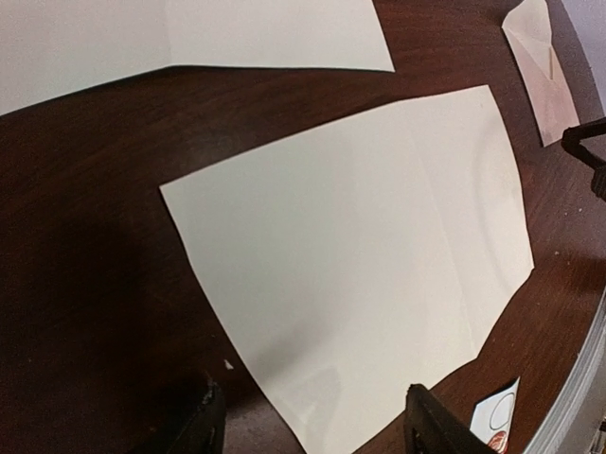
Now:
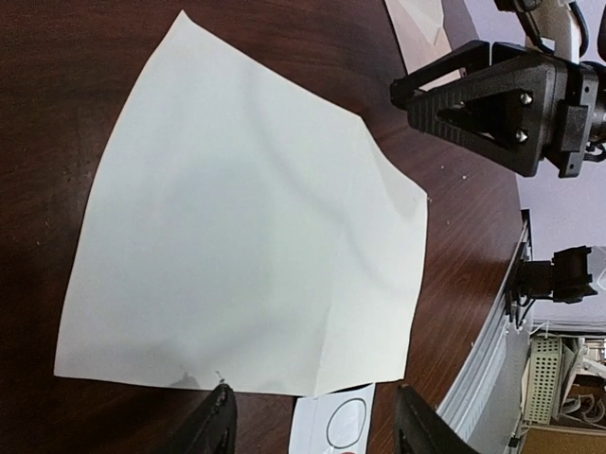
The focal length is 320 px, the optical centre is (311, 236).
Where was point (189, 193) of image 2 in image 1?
[422, 342]
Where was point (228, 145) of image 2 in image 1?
[442, 294]
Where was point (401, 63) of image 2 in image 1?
[534, 125]
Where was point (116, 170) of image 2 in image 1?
[379, 348]
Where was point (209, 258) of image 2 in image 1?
[432, 377]
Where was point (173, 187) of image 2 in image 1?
[413, 343]
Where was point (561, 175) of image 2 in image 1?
out of view
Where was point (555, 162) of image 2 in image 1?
moved
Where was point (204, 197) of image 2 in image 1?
[430, 340]
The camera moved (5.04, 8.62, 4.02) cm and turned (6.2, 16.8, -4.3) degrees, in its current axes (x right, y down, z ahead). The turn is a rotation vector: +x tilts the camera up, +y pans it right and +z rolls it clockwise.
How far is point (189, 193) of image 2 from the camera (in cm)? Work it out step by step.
Match in image 1: (422, 342)
Lens distortion: too large to triangulate
Depth ≈ 10.8 cm
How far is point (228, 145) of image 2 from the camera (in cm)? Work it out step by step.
Match in image 1: (442, 294)
Lens distortion: too large to triangulate
Depth ≈ 12.0 cm
